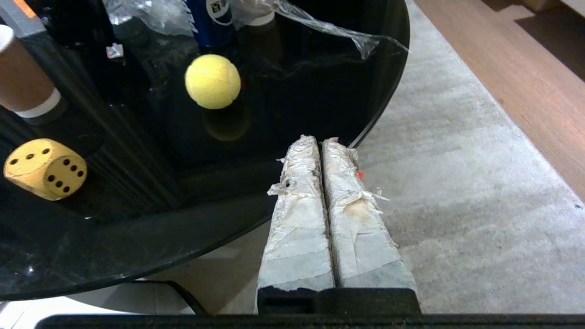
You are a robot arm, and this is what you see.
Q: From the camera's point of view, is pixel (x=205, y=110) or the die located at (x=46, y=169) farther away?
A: pixel (x=205, y=110)
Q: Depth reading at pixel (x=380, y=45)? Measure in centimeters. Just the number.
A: 43.5
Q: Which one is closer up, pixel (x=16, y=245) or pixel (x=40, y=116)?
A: pixel (x=16, y=245)
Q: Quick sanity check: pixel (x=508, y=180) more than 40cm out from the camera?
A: yes
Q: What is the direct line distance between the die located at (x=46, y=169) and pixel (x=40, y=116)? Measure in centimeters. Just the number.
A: 16.7
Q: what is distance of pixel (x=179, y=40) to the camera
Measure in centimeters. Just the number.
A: 47.7
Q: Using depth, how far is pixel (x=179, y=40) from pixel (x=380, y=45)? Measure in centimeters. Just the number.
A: 31.9
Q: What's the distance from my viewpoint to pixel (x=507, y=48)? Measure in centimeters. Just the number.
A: 108.0
